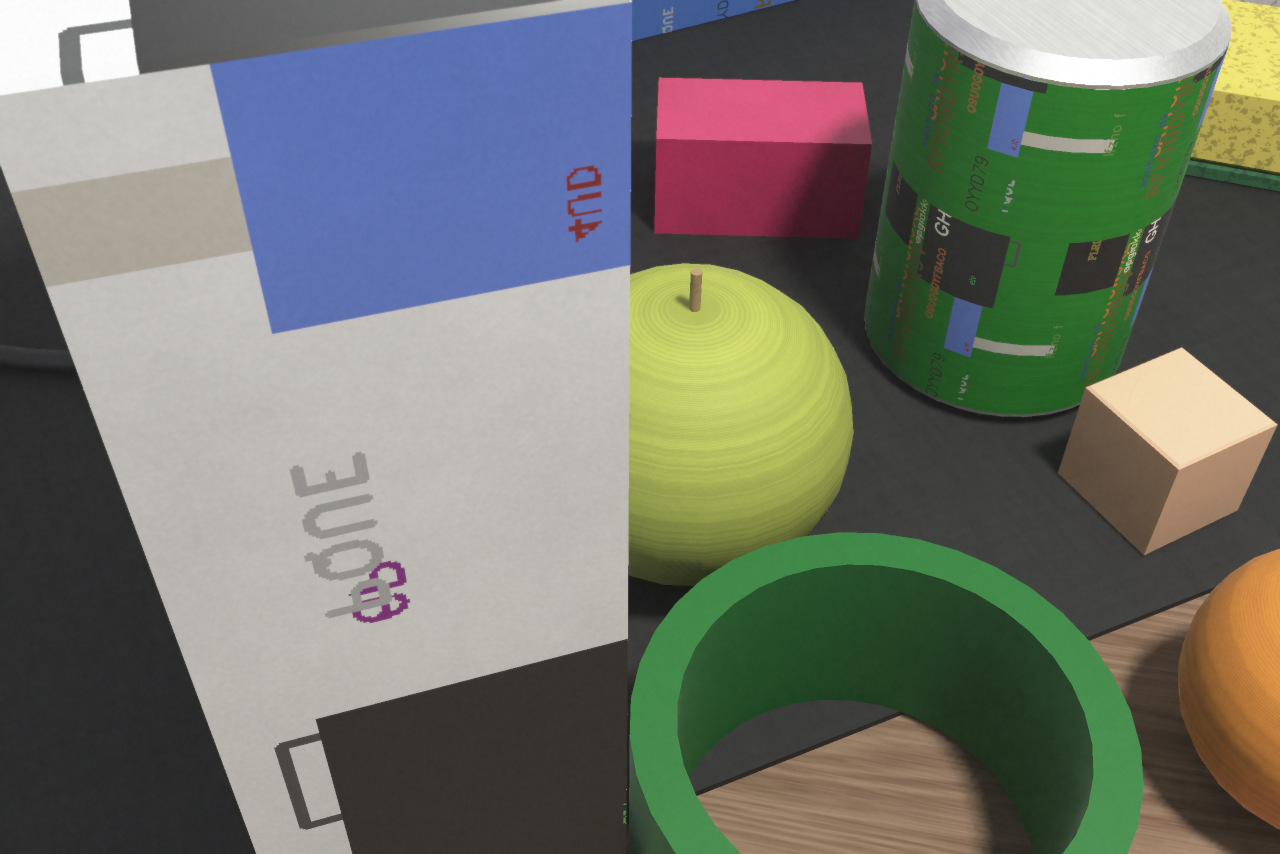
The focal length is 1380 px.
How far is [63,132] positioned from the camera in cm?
12.4

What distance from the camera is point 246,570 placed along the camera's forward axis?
0.555 ft

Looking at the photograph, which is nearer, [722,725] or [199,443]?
[199,443]

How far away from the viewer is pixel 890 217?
36.7cm

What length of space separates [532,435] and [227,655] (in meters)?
0.05

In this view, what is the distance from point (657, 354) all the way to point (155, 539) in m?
0.15

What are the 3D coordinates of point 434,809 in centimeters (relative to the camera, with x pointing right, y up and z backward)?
(-3.3, -6.1, -21.9)

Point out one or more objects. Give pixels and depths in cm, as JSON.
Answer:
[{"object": "can", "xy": [1033, 190], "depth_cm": 32.6}]

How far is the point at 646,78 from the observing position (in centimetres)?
50.9

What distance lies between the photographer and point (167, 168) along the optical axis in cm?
13.0

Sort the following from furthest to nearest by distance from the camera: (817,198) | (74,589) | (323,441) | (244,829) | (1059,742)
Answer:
1. (817,198)
2. (74,589)
3. (244,829)
4. (1059,742)
5. (323,441)

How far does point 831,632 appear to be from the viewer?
29.7 centimetres

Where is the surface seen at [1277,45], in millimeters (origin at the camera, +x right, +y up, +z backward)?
(213, 127, -460)

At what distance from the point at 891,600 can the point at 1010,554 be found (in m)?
0.07

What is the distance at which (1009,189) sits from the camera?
1.077 feet

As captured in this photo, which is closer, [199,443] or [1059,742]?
[199,443]

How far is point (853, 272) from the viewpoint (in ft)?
1.40

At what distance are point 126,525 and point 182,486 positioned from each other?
21.0cm
